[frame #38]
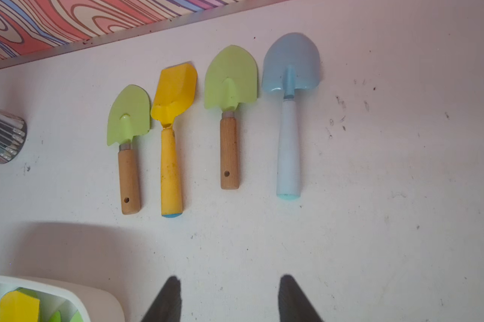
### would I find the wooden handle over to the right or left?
left

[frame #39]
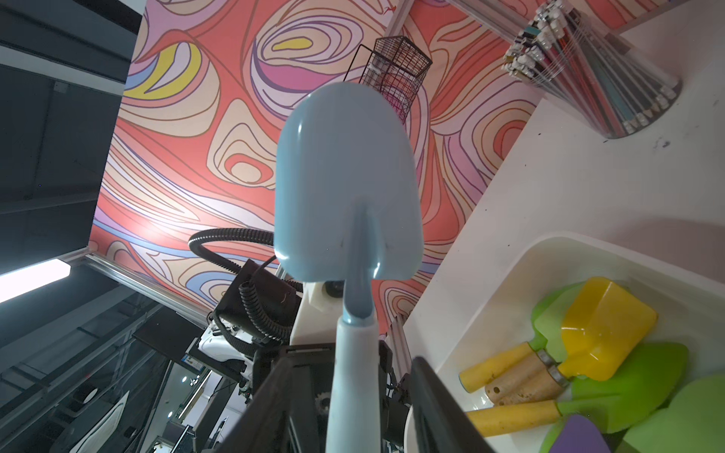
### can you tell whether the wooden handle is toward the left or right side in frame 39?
right

